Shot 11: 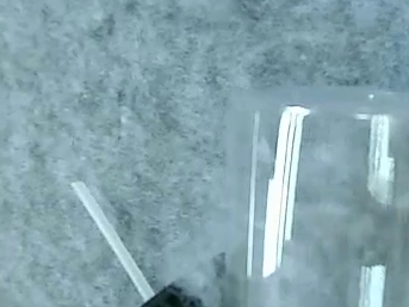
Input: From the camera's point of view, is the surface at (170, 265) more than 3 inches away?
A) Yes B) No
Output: A) Yes
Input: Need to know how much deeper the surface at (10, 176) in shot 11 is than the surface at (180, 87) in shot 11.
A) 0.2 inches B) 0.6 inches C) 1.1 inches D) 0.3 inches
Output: C) 1.1 inches
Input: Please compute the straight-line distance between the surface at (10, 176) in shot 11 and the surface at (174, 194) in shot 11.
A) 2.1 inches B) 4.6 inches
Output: A) 2.1 inches
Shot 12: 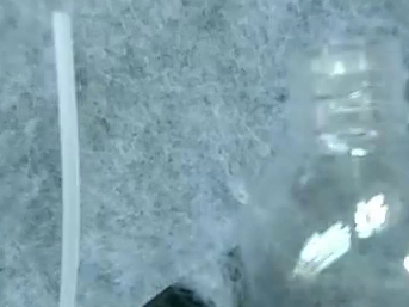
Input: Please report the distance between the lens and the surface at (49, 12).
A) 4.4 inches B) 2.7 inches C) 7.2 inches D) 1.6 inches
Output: A) 4.4 inches
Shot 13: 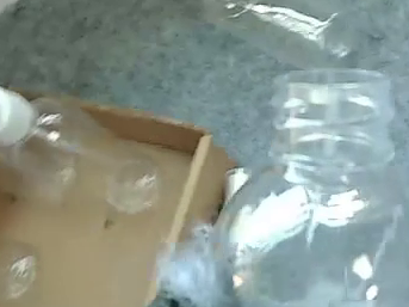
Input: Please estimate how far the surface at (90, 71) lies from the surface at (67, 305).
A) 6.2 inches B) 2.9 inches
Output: A) 6.2 inches
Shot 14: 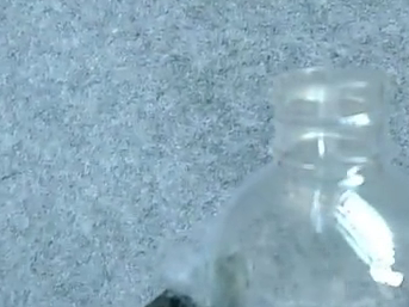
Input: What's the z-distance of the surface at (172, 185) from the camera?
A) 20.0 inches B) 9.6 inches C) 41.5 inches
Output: B) 9.6 inches
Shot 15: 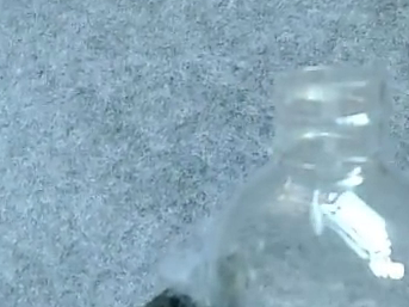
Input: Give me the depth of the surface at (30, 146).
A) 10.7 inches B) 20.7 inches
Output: A) 10.7 inches
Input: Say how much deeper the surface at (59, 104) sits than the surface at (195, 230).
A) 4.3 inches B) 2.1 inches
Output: B) 2.1 inches
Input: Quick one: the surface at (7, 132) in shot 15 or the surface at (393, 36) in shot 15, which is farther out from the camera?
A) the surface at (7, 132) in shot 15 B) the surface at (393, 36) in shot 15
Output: A) the surface at (7, 132) in shot 15
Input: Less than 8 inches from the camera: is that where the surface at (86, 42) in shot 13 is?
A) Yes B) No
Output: B) No
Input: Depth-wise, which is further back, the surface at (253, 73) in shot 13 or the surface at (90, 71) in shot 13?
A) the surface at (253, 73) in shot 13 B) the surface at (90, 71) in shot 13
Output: B) the surface at (90, 71) in shot 13
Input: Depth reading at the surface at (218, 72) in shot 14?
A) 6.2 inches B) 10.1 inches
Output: B) 10.1 inches
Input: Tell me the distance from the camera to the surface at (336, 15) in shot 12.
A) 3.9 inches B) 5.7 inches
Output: A) 3.9 inches
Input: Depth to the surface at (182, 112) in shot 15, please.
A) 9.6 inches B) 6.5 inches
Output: A) 9.6 inches
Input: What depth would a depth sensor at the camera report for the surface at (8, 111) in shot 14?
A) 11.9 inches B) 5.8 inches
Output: A) 11.9 inches
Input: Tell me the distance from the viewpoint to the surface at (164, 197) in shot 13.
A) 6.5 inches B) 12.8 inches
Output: B) 12.8 inches
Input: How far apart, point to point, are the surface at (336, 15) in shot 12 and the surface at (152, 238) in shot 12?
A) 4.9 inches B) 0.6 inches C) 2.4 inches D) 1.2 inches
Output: C) 2.4 inches
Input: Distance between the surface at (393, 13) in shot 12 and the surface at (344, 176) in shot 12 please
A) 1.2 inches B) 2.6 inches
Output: A) 1.2 inches
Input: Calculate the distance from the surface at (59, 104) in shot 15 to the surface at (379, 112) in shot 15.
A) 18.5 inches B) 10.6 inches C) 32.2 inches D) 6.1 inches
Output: D) 6.1 inches
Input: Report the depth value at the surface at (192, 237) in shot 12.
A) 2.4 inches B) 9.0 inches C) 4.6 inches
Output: C) 4.6 inches
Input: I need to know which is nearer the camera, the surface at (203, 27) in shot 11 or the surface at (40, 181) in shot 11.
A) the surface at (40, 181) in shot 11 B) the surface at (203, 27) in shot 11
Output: B) the surface at (203, 27) in shot 11
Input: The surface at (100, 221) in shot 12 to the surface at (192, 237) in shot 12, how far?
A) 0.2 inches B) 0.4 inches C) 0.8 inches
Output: C) 0.8 inches
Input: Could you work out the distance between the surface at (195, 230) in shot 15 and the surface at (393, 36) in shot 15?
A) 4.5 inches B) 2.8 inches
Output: A) 4.5 inches
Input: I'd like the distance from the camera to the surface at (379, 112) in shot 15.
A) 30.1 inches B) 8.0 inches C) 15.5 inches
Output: B) 8.0 inches
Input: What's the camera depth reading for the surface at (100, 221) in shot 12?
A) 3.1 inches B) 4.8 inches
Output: B) 4.8 inches
